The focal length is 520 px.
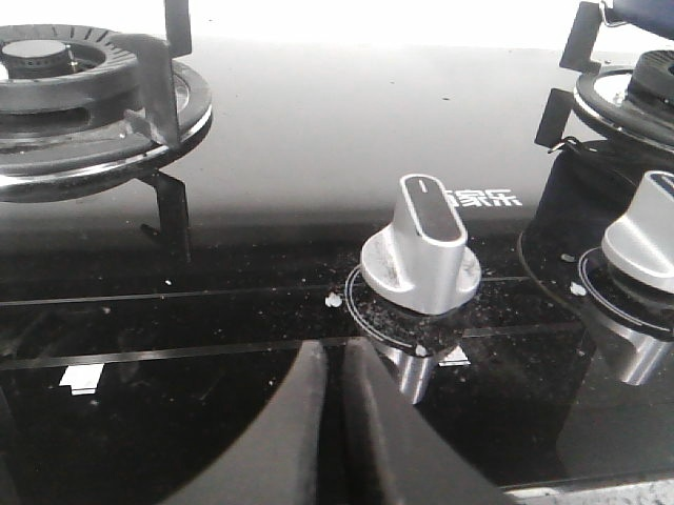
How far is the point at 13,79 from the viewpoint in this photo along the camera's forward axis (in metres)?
0.285

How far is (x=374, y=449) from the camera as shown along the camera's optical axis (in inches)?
2.67

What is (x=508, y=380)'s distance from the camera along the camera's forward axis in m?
0.168

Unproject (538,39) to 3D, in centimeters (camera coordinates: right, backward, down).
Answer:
(21.0, -54.6, -20.0)

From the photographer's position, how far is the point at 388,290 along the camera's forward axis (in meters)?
0.179

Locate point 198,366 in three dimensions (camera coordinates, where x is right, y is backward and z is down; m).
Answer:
(-0.044, -0.164, 0.043)

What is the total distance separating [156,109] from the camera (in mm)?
251

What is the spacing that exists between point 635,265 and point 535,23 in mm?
478

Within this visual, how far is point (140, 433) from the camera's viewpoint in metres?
0.143

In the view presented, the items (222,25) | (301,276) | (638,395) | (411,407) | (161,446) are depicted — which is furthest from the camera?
(222,25)

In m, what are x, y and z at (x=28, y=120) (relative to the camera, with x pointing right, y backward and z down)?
(-0.156, -0.266, -0.056)

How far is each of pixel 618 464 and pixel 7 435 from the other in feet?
0.547

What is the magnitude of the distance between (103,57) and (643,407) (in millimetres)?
317

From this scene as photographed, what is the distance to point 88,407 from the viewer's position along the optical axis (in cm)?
14.9

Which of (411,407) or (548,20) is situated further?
(548,20)

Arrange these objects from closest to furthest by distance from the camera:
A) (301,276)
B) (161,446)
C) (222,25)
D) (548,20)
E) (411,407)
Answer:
(411,407) → (161,446) → (301,276) → (222,25) → (548,20)

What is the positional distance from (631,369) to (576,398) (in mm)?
26

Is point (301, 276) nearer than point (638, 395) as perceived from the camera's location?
No

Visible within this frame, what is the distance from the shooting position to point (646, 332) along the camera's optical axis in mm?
189

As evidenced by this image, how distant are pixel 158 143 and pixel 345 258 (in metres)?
0.121

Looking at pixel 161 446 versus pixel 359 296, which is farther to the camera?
pixel 359 296

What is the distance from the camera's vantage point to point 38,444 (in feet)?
0.455

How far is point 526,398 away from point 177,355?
11.1cm
